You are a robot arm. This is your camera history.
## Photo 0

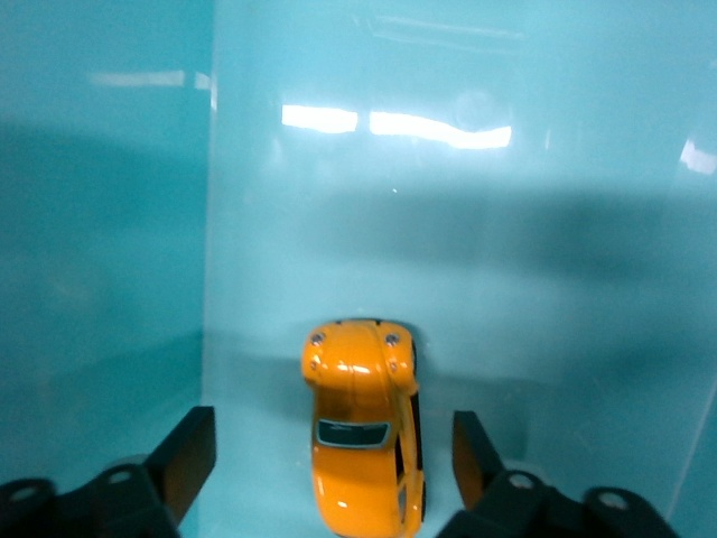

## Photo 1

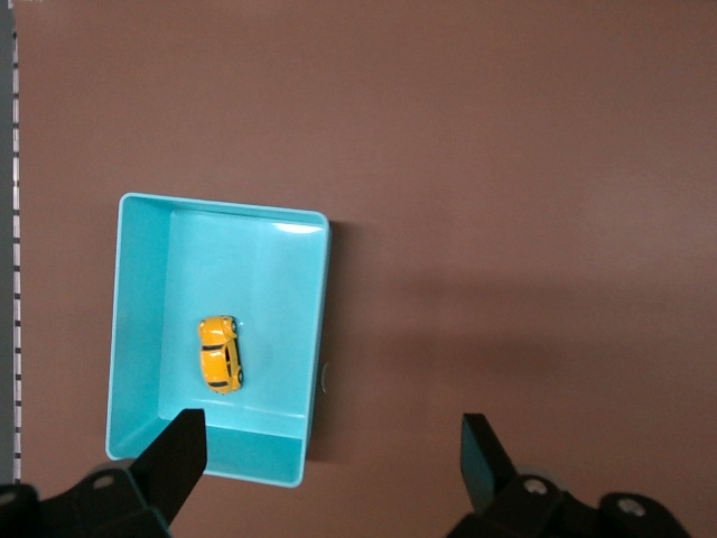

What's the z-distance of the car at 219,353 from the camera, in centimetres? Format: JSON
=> {"value_cm": 56.9}
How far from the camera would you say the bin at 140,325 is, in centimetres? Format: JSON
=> {"value_cm": 56.1}
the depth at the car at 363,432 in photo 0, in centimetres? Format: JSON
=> {"value_cm": 17.2}
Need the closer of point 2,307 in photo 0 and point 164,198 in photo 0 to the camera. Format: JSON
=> {"value": "point 2,307 in photo 0"}
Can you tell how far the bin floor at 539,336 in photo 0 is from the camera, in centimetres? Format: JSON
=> {"value_cm": 18.9}
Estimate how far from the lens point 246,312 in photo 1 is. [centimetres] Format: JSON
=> {"value_cm": 60.1}
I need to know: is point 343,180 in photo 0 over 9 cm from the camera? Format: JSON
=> {"value": true}
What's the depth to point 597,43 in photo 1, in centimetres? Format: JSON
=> {"value_cm": 54.1}
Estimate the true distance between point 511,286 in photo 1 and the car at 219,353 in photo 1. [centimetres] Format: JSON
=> {"value_cm": 39.5}
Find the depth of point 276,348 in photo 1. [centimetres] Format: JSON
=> {"value_cm": 60.2}
